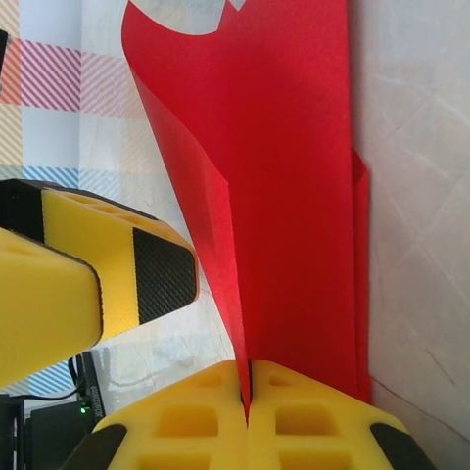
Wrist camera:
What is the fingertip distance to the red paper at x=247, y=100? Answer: 73 mm
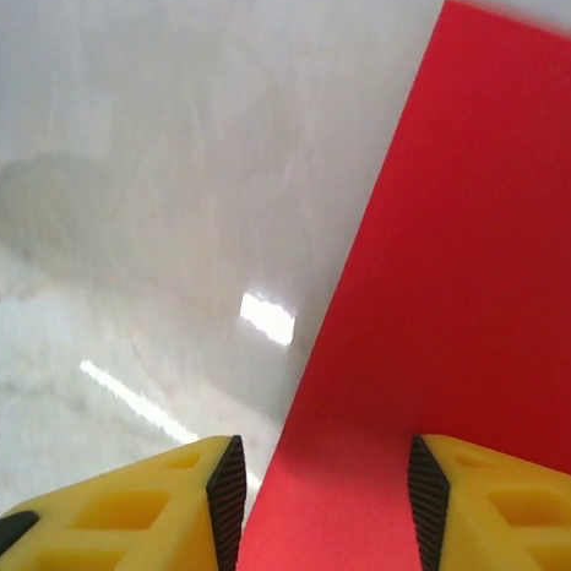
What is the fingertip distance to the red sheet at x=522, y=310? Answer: 46 mm
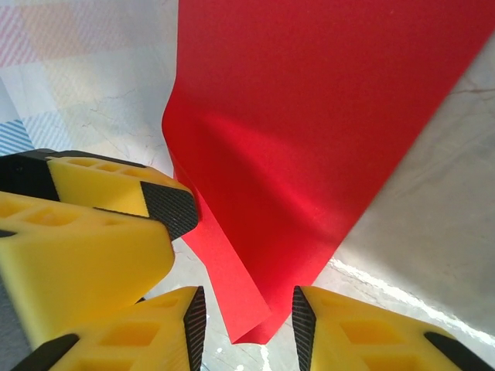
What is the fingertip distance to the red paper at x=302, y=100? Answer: 63 mm
